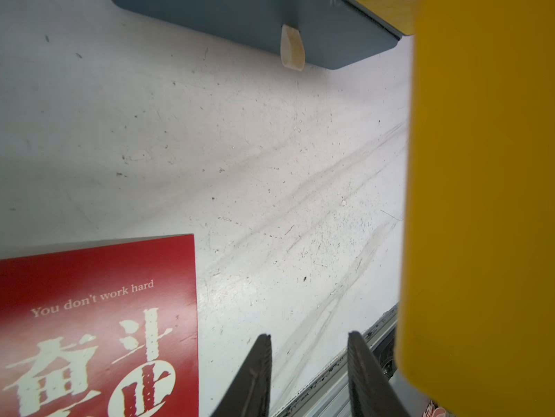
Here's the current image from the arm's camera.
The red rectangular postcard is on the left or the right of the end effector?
Left, that's it.
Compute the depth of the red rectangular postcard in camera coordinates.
11.9 centimetres or so.
